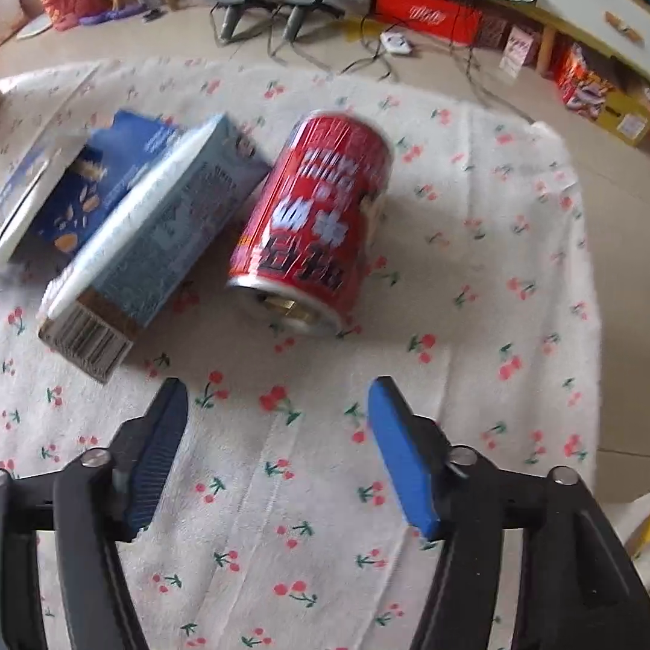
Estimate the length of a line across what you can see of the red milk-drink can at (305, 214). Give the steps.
Physical span ≈ 4.4 cm
Endpoints: (262, 195), (369, 244)
Span in the image = √((369 − 262)² + (244 − 195)²) = 118 px
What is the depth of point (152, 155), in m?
0.176
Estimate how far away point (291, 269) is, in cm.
12.1
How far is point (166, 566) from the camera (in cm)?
12.4
